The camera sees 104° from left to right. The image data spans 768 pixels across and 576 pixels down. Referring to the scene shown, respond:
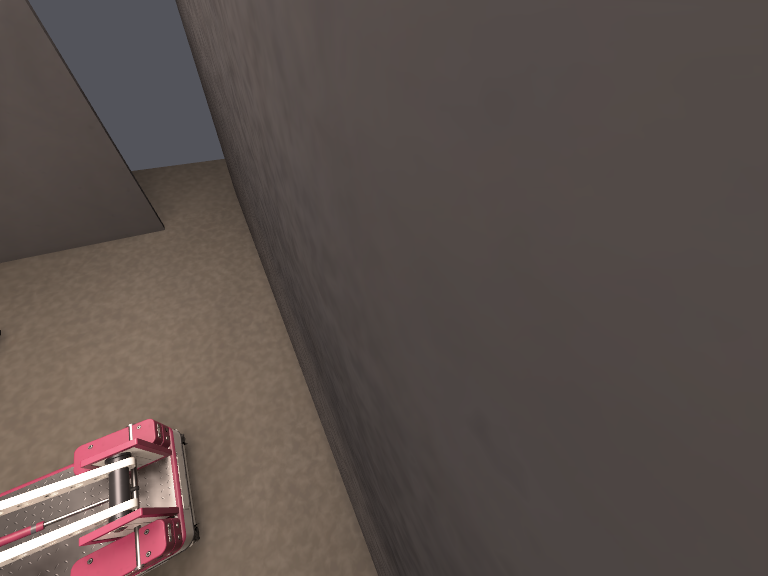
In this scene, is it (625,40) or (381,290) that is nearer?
(625,40)

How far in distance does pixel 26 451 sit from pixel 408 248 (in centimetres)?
245.9

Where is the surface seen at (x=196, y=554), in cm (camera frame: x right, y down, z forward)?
(-88.3, 125.5, 140.3)

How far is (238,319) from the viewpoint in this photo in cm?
212.6

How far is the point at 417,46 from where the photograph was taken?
0.124 metres

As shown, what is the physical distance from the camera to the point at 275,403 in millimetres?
1835

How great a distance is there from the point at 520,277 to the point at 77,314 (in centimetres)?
281.9

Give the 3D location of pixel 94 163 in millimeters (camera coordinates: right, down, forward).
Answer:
(-1888, -812, 1943)

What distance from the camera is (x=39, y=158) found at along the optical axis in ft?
5.906

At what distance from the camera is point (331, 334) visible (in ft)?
1.715

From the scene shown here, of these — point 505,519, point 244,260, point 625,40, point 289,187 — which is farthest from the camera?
point 244,260

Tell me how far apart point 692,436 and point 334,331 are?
442 mm

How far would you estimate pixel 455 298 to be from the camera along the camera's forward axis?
0.509 feet

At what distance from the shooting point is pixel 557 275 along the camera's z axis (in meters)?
0.099

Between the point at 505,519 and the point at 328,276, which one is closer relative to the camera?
the point at 505,519

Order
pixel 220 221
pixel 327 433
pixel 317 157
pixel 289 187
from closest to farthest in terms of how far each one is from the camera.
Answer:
pixel 317 157 → pixel 289 187 → pixel 327 433 → pixel 220 221

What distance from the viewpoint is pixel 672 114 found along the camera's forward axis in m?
0.063

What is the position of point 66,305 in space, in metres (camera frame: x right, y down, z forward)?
(-2.146, 0.118, 2.013)

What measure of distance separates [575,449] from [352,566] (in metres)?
1.877

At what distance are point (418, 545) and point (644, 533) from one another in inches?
16.85

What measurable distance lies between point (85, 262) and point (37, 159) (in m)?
0.736

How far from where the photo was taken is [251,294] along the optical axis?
7.413 ft

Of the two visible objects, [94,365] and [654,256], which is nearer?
[654,256]
